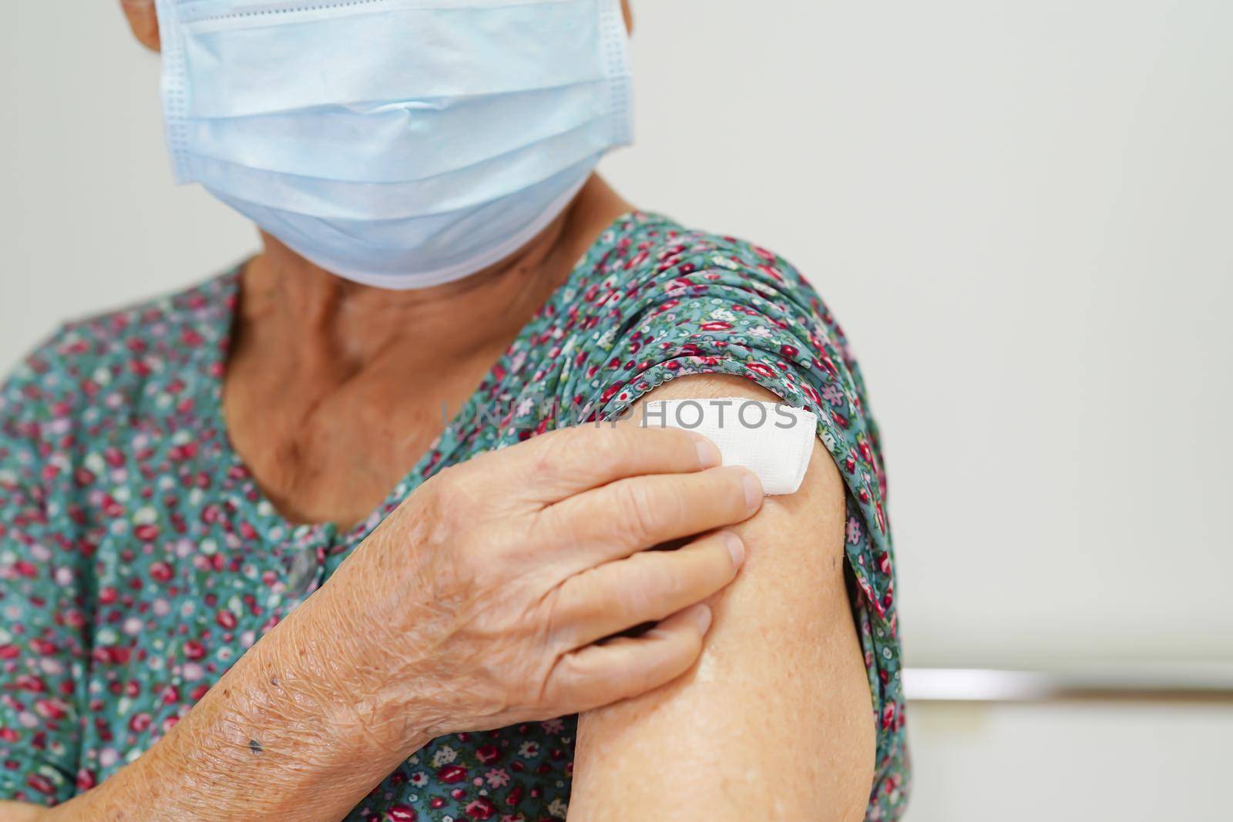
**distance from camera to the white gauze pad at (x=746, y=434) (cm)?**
59.1 centimeters

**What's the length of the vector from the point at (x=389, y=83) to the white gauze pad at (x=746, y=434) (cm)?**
22.7 centimeters

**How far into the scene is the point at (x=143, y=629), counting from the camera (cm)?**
81.8 centimeters

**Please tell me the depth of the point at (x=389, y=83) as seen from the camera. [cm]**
69.4 centimeters

